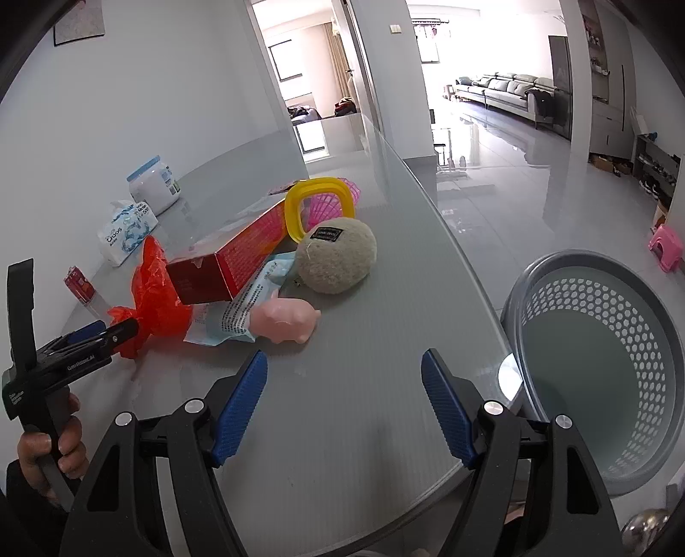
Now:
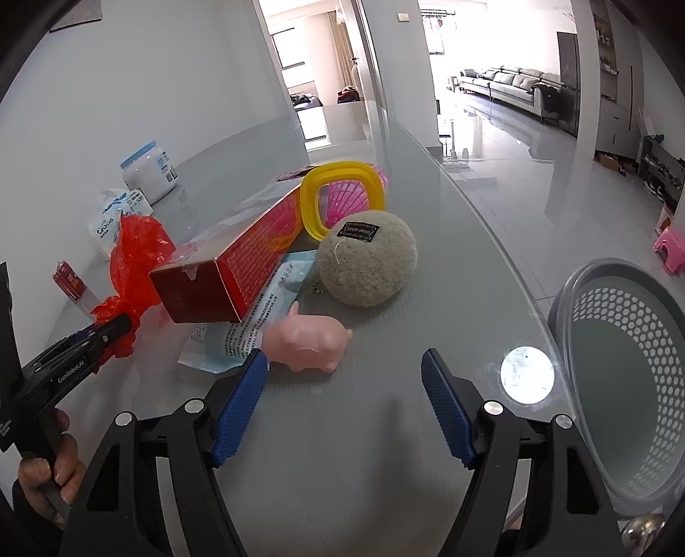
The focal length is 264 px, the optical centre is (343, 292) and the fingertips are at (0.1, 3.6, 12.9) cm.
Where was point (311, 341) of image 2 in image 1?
[285, 316]
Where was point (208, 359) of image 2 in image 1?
[208, 335]
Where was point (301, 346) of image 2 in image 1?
[278, 320]
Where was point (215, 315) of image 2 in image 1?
[214, 296]
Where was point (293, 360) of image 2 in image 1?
[272, 333]
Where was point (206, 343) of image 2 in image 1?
[207, 323]
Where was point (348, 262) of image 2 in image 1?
[316, 257]
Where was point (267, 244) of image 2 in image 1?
[255, 245]
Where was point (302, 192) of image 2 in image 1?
[287, 204]
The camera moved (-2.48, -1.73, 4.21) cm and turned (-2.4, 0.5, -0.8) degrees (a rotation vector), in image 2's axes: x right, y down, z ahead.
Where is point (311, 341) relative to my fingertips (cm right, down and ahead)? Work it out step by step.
Same point in image 1: (285, 316)
Lens distortion: small
Without the rotation = (285, 316) rotated by (2.4, -0.5, 0.8) degrees = (282, 304)
Disparity in y = 304 - 341 = -37 px
Pixels from centre = 304 - 292 = 12 px
Depth = (focal length * move down - pixels from centre * move ahead) / disparity = (264 * (-1.73) - 12 * 4.21) / (-37) = (-456.72 - 50.52) / (-37) = -507.24 / (-37) = 13.7 cm
Right of the camera = (x - centre x) * depth / focal length = (311 - 343) * 13.7 / 264 = -1.7 cm
Down from the camera = (y - centre y) * depth / focal length = (341 - 292) * 13.7 / 264 = 2.5 cm
Offset = (right, down, depth) - fingertips = (-1.7, 2.5, 13.7) - (0.1, 3.6, 12.9) = (-1.8, -1.1, 0.8) cm
Would closing now pinch that exact spot? maybe
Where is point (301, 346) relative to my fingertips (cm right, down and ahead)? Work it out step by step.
Same point in image 1: (278, 320)
Lens distortion: small
Without the rotation = (278, 320) rotated by (2.4, -0.5, 0.8) degrees = (275, 308)
Disparity in y = 308 - 346 = -38 px
Pixels from centre = 308 - 292 = 16 px
Depth = (focal length * move down - pixels from centre * move ahead) / disparity = (264 * (-1.73) - 16 * 4.21) / (-38) = (-456.72 - 67.36) / (-38) = -524.08 / (-38) = 13.8 cm
Right of the camera = (x - centre x) * depth / focal length = (301 - 343) * 13.8 / 264 = -2.2 cm
Down from the camera = (y - centre y) * depth / focal length = (346 - 292) * 13.8 / 264 = 2.8 cm
Offset = (right, down, depth) - fingertips = (-2.2, 2.8, 13.8) - (0.1, 3.6, 12.9) = (-2.3, -0.8, 0.9) cm
Would closing now pinch that exact spot? maybe
